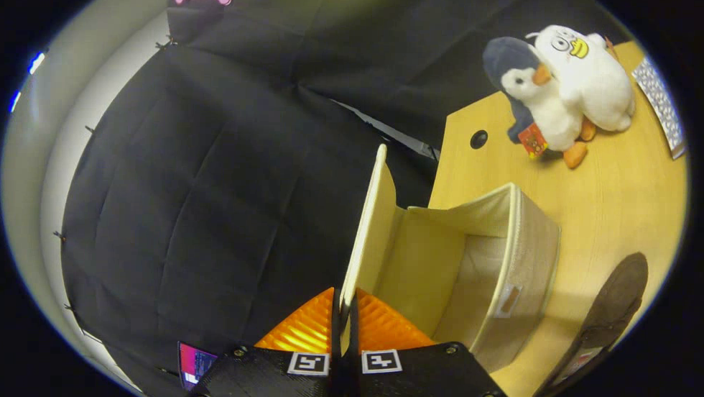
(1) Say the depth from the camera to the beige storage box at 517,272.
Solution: About 172 mm.
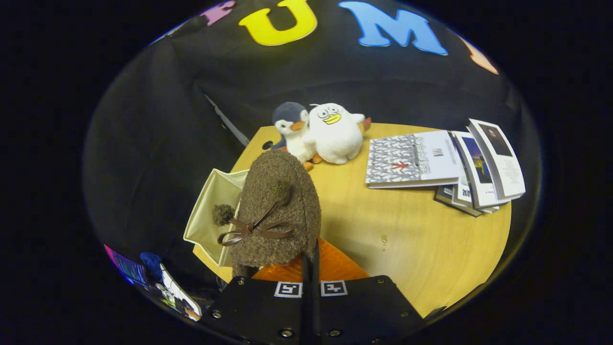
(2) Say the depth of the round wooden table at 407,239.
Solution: About 303 mm.
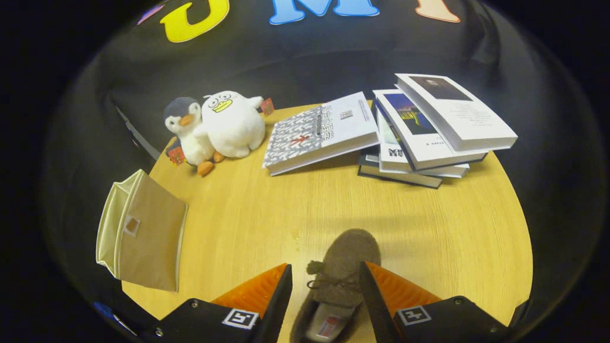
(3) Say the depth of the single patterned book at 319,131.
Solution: About 387 mm.
